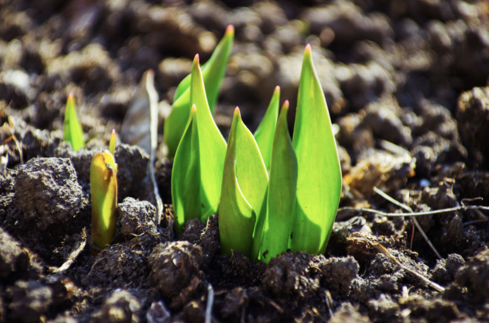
Q: how long is the yellow-green shoot at (x=184, y=92) actually, not in the image
(in centimetres)
A: close to 5.8 cm
Q: For my lab report, what is the width of the yellow-green shoot at (x=184, y=92) (centimetres)?
A: Around 1.7 cm across.
